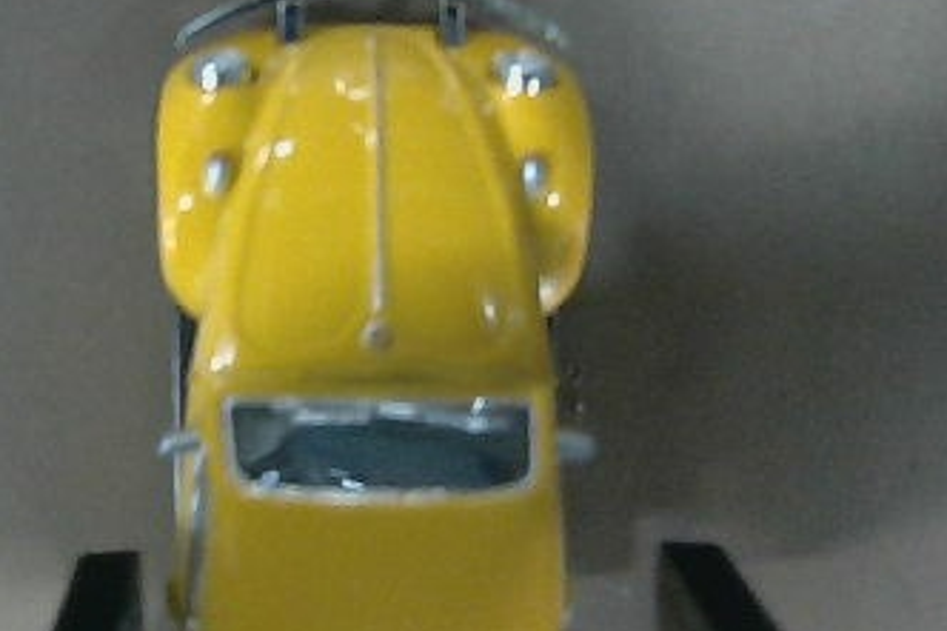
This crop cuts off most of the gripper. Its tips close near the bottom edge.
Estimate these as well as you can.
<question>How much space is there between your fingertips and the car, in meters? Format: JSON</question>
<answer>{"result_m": 0.060}</answer>
